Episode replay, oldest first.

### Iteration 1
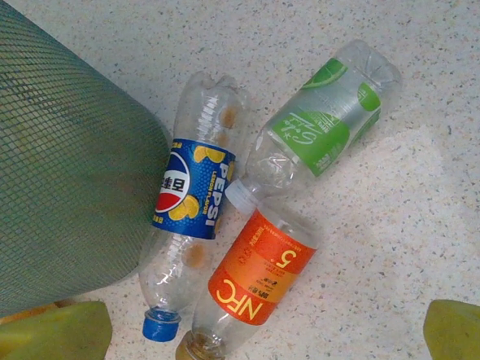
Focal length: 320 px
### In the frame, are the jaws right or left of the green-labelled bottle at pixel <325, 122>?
left

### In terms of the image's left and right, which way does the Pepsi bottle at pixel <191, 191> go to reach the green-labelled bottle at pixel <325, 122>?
right


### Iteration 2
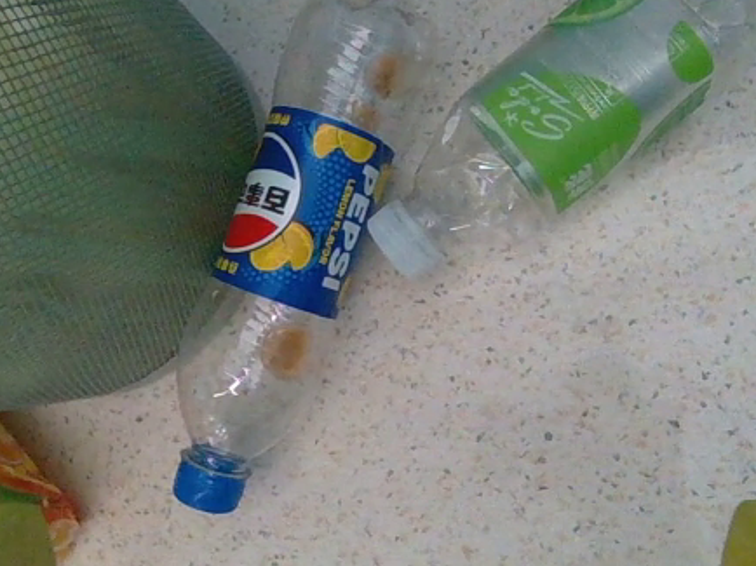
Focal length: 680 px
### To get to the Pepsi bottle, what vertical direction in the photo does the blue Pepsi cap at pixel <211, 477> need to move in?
up

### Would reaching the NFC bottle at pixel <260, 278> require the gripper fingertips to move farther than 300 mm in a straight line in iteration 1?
Nope.


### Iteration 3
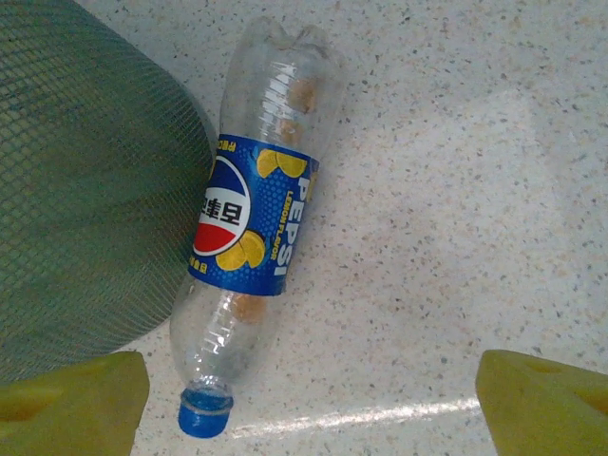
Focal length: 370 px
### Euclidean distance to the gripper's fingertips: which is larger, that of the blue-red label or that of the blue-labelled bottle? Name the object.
blue-labelled bottle

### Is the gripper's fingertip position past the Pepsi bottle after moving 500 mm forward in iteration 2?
Yep.

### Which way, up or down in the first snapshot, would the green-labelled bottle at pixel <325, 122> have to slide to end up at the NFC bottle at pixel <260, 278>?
down

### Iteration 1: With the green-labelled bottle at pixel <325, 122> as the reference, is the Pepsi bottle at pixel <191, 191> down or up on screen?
down

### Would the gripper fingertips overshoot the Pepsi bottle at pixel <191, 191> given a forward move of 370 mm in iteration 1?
Yep.

